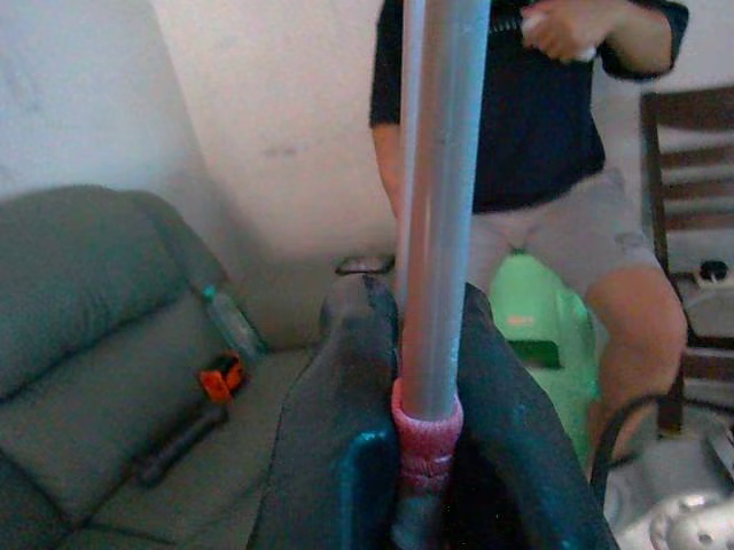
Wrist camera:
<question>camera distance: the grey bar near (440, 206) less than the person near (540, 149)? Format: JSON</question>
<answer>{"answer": true}</answer>
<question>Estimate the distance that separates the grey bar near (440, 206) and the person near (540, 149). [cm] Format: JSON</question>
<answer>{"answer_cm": 93.1}</answer>
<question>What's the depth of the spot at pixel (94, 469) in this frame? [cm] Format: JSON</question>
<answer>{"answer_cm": 86.0}</answer>
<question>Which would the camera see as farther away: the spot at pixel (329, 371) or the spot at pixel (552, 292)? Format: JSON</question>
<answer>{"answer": "spot at pixel (552, 292)"}</answer>
